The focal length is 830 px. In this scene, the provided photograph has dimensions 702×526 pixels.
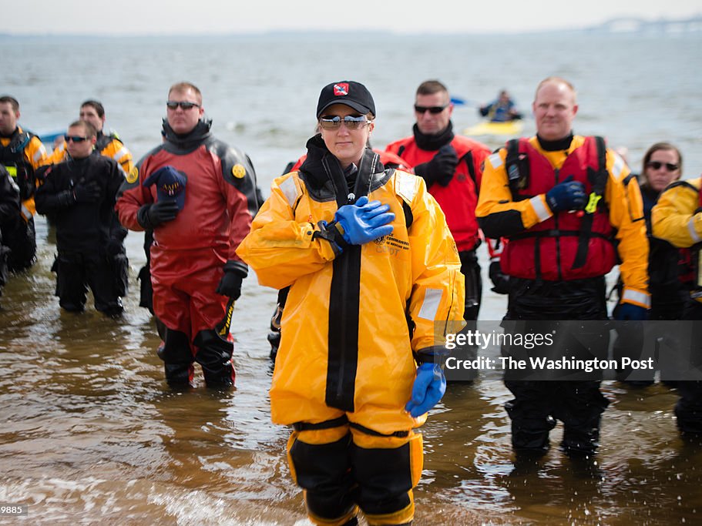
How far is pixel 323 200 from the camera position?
3.55 metres

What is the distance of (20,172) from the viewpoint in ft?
30.8

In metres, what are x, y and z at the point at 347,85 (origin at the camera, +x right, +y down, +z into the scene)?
(-0.02, -0.74, 3.47)

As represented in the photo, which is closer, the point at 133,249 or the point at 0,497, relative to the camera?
the point at 0,497

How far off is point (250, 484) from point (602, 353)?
2159mm

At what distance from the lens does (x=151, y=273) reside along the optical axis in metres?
6.07

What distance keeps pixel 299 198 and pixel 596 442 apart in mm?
2531

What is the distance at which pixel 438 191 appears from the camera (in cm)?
638

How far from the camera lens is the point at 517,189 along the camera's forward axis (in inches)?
189

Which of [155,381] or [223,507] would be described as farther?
[155,381]

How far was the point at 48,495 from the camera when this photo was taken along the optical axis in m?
4.45

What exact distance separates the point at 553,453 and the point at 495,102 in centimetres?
2217

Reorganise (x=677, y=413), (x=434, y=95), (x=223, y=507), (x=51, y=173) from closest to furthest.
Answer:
(x=223, y=507)
(x=677, y=413)
(x=434, y=95)
(x=51, y=173)

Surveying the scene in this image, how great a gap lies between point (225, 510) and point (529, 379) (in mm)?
1875

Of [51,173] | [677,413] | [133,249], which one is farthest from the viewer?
[133,249]

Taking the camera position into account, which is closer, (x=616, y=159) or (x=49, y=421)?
(x=616, y=159)

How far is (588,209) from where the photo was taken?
458 cm

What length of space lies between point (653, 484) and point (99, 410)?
3.72 meters

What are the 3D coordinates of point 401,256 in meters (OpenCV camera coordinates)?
(0.21, -0.03, 3.47)

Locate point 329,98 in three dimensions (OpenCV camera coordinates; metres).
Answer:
(-0.09, -0.68, 3.45)

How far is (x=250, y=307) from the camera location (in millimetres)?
9321

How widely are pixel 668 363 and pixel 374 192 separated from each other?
3.53 meters

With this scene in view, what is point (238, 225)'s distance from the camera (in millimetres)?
5803
